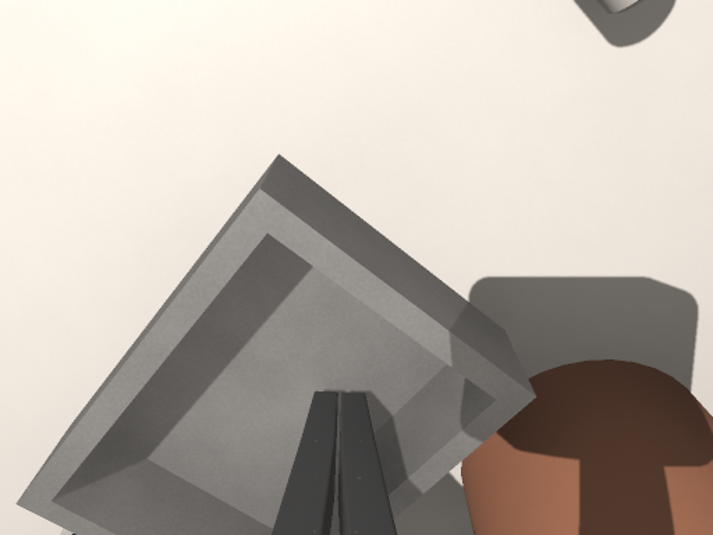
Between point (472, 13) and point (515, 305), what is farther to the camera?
point (515, 305)

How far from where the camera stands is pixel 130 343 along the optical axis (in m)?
0.15

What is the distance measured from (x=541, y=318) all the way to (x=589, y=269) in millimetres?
18

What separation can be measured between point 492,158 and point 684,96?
4.5 centimetres

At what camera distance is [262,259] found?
141 millimetres

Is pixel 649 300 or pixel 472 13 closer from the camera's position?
pixel 472 13

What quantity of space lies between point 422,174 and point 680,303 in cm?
7.9

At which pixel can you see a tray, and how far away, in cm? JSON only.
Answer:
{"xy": [269, 369], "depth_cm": 15.4}

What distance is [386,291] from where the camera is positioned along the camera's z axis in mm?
115

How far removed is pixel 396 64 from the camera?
0.409 ft

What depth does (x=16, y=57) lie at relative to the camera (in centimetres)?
12.4

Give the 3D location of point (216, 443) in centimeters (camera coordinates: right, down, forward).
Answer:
(-4.1, 5.2, 16.5)

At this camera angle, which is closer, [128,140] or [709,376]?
[128,140]

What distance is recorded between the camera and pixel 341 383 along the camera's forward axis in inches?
6.15

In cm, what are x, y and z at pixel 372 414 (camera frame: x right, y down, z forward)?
(0.5, 4.2, 16.1)

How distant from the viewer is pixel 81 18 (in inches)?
4.75

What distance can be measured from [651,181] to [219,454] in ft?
0.46

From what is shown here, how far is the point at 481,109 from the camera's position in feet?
0.42
